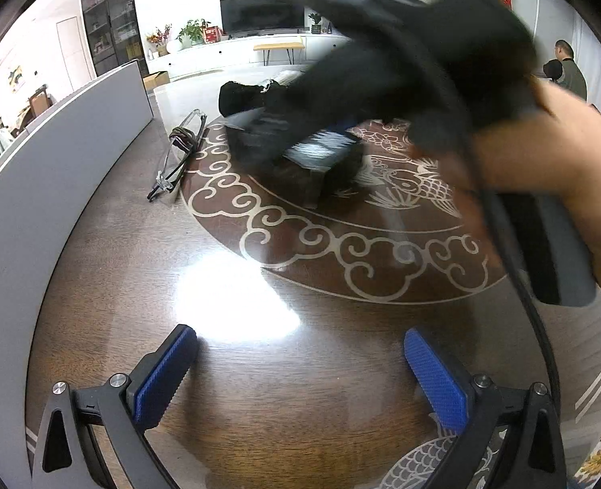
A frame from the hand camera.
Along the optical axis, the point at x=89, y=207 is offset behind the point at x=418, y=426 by 8 centimeters.
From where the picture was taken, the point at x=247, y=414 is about 8 centimeters away.
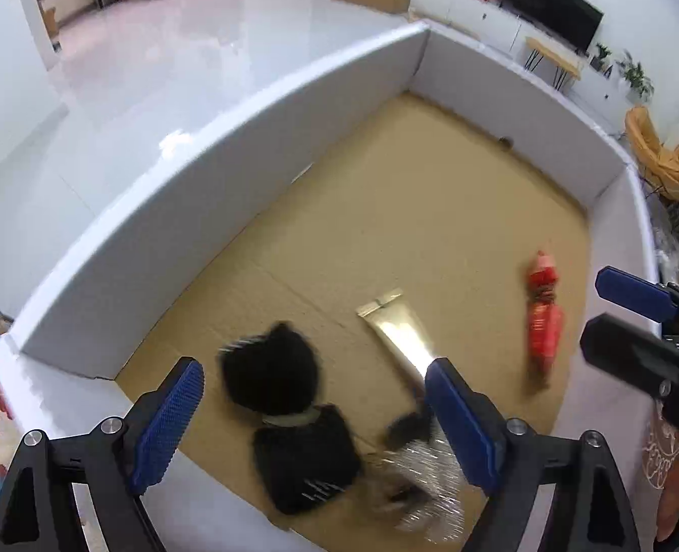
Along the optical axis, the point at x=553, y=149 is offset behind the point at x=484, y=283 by 5 centimeters.
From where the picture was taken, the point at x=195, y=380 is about 10 centimeters away.
